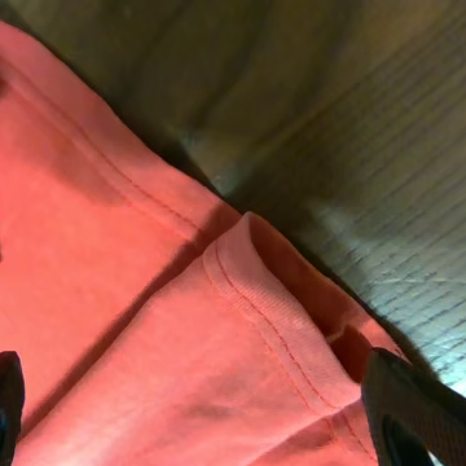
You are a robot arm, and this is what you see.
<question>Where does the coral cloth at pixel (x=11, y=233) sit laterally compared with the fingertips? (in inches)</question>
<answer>Left: 2.7 in.</answer>
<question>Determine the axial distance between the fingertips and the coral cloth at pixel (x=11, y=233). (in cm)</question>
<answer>7.1 cm.</answer>
